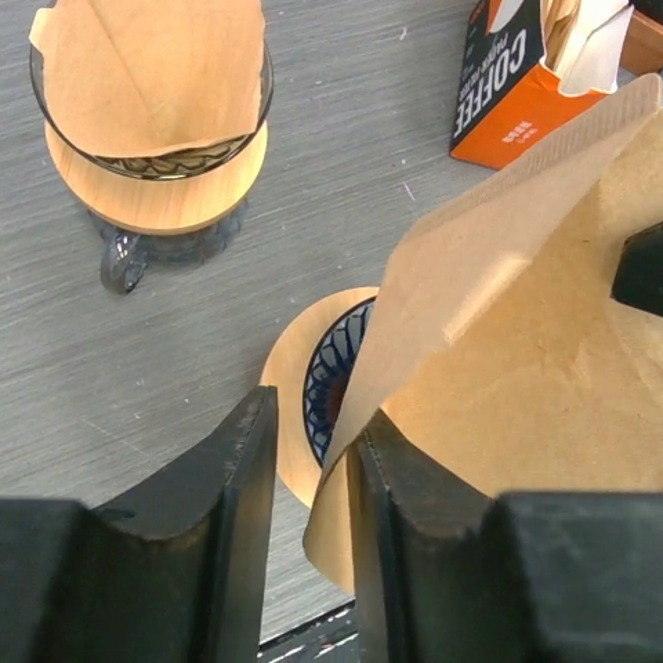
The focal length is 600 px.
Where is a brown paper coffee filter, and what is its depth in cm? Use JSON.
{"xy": [151, 61], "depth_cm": 30.8}
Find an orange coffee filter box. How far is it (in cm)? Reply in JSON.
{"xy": [529, 89], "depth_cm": 37.7}
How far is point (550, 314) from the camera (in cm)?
12.7
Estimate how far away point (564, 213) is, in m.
0.105
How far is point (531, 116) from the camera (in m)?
0.403
